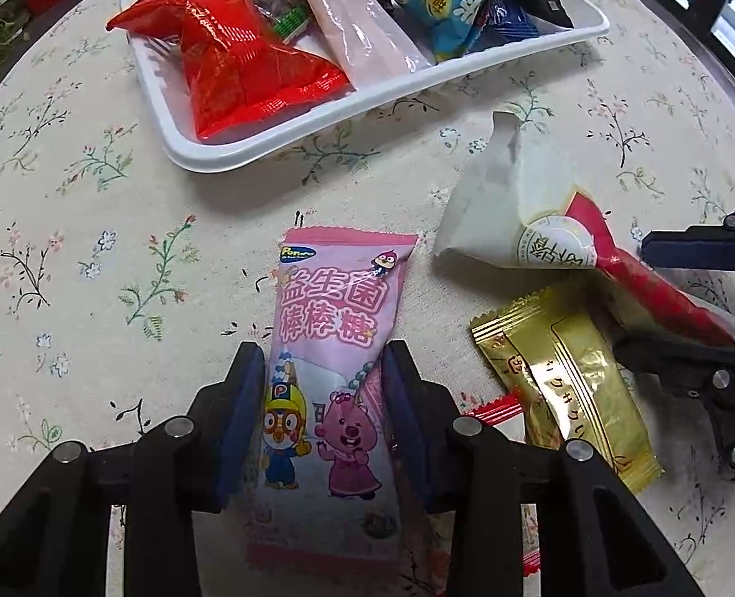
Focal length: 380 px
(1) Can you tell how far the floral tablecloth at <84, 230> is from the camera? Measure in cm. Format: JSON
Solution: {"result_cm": 13.9}
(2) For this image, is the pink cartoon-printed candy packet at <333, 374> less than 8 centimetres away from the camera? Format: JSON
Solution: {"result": false}
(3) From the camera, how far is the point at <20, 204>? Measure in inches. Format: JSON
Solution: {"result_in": 5.4}
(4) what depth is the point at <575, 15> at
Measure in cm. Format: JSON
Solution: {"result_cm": 17.7}
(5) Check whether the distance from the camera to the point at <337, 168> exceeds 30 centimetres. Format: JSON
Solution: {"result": false}
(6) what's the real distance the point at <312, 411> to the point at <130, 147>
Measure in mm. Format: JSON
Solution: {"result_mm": 152}
